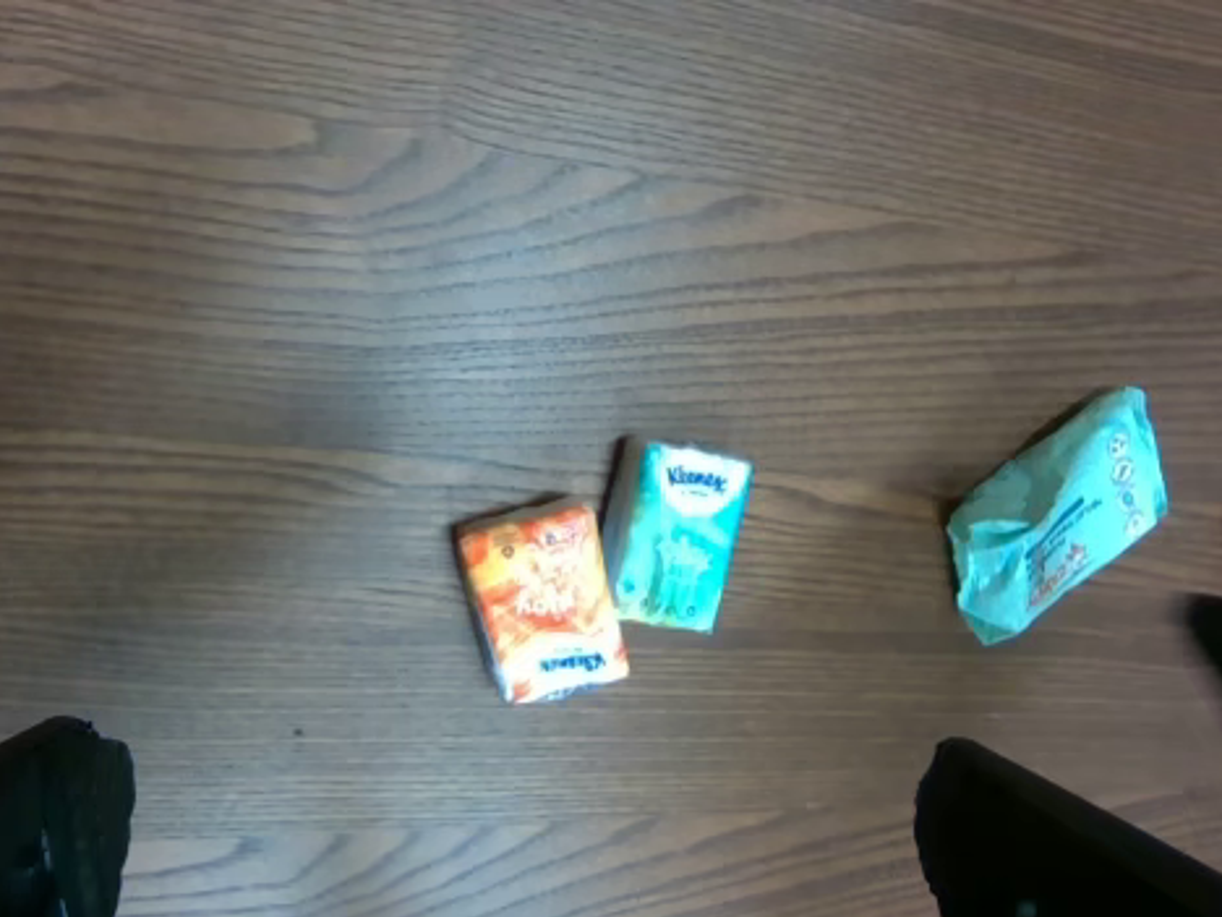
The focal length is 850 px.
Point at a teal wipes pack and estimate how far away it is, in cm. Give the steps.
Location: (1069, 505)
Opposite edges: (959, 590), (1152, 439)
Span in the image = √((1152 − 959)² + (590 − 439)²) = 245 px
Real span ≈ 11.5 cm
Distance from the camera = focal length × real span / span in the image = 850 × 11.5 / 245 = 39.9 cm
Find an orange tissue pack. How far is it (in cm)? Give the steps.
Location: (533, 573)
Opposite edges: (521, 510), (563, 693)
Span in the image = √((563 − 521)² + (693 − 510)²) = 188 px
Real span ≈ 7.6 cm
Distance from the camera = focal length × real span / span in the image = 850 × 7.6 / 188 = 34.4 cm
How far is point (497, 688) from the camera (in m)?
0.362
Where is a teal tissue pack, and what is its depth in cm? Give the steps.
Location: (680, 484)
Opposite edges: (654, 622), (689, 448)
Span in the image = √((689 − 654)² + (622 − 448)²) = 177 px
Real span ≈ 7.2 cm
Distance from the camera = focal length × real span / span in the image = 850 × 7.2 / 177 = 34.6 cm
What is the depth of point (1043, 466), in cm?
39.5
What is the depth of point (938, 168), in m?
0.381
